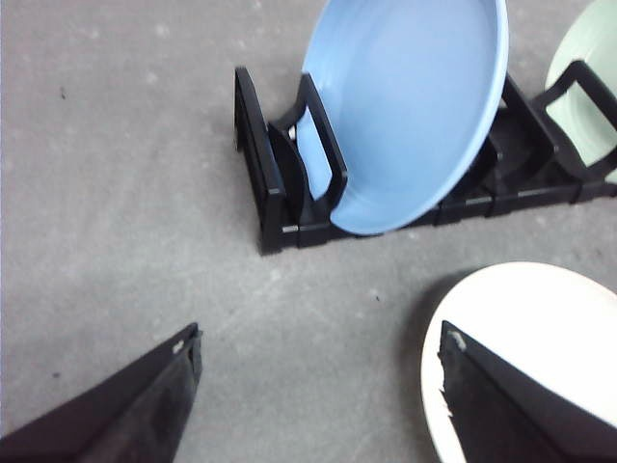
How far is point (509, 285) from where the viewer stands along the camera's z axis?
343mm

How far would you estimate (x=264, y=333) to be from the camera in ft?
1.01

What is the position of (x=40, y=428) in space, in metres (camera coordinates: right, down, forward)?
(-0.048, 0.034, 0.075)

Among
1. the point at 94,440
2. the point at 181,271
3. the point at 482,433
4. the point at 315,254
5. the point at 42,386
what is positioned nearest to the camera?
the point at 94,440

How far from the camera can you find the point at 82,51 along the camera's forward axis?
0.43 m

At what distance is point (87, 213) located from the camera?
0.34 metres

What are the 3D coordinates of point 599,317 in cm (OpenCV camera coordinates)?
(22.0, 6.9, 34.9)

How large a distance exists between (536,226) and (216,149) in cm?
29.9

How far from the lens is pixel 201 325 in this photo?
30.5 cm

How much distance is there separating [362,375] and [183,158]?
233mm

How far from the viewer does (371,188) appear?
1.112ft

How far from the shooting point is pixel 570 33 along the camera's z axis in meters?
0.44

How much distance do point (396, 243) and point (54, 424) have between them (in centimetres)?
31.4

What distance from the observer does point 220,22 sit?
49.2cm

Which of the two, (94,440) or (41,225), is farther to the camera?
(41,225)

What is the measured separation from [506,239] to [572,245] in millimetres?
63

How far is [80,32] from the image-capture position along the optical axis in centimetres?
44.7

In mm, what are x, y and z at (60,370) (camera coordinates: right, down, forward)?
(-163, 87, 274)

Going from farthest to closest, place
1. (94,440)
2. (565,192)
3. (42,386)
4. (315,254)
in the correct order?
(565,192) → (315,254) → (42,386) → (94,440)

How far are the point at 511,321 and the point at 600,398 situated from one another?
8.0 centimetres

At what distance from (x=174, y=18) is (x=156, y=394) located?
1.601 ft

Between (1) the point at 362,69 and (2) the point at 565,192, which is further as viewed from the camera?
(2) the point at 565,192

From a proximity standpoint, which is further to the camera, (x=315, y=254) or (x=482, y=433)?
(x=315, y=254)
